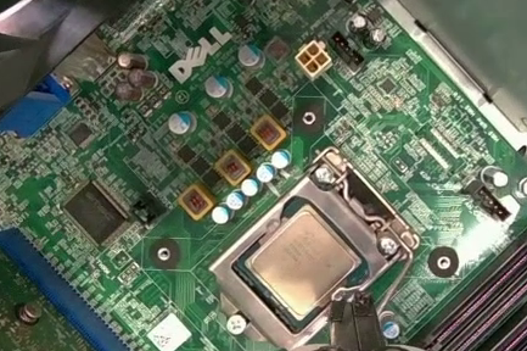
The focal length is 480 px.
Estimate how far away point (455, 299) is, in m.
0.184
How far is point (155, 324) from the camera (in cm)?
18.2
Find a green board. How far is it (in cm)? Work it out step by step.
Location: (397, 117)
Endpoints: (112, 323), (413, 40)
Size in the image = sqrt((413 - 112)^2 + (323 - 40)^2) = 413 px
Real size ≈ 15.8 cm
Distance from the camera = focal length * real size / size in the image = 480 * 15.8 / 413 = 18.4 cm
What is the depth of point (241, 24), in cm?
18.4
